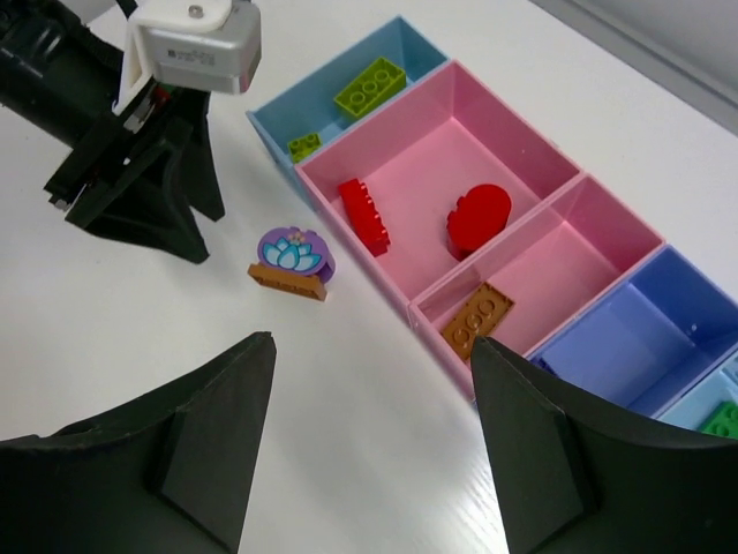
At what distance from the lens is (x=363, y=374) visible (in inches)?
14.58

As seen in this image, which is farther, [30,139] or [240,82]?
[30,139]

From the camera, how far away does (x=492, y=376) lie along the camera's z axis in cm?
12.4

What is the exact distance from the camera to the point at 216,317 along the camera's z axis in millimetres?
404

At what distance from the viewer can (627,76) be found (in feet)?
1.438

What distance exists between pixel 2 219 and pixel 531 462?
583mm

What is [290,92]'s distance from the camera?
1.305 feet

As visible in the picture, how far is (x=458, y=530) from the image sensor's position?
324 mm

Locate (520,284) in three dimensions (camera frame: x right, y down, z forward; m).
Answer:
(0.119, 0.002, 0.378)

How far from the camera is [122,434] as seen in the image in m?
0.069

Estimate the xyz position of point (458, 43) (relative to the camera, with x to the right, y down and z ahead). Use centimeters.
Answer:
(8.6, -25.4, 47.9)

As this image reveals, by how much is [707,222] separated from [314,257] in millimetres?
333

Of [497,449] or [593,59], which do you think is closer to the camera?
[497,449]

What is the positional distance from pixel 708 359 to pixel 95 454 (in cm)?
34.1

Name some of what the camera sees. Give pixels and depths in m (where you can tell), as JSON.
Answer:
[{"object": "big pink bin", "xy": [427, 162], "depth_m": 0.430}, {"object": "periwinkle bin", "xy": [634, 336], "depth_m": 0.352}, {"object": "orange brick", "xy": [476, 316], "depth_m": 0.366}, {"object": "green lego", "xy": [721, 418]}]

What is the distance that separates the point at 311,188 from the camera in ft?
1.152

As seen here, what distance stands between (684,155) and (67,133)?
1.541 ft

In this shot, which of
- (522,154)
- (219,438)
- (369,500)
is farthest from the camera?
(522,154)
